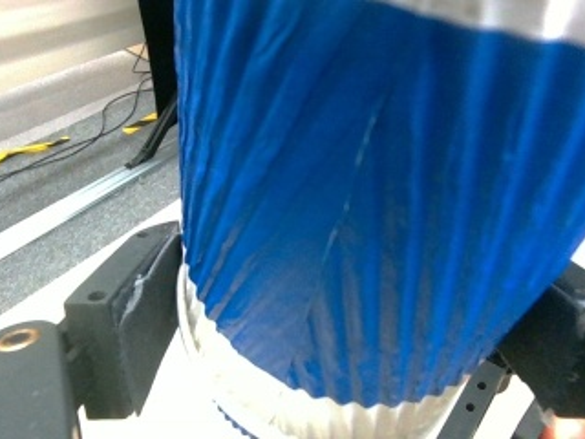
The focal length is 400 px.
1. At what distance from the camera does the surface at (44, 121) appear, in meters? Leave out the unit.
1.689
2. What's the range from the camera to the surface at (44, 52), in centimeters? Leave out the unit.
146.0
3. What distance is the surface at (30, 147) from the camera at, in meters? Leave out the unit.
1.551
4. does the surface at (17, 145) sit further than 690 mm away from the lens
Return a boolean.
true
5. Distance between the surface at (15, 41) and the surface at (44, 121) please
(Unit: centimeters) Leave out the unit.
40.0
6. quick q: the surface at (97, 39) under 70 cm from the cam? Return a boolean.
false
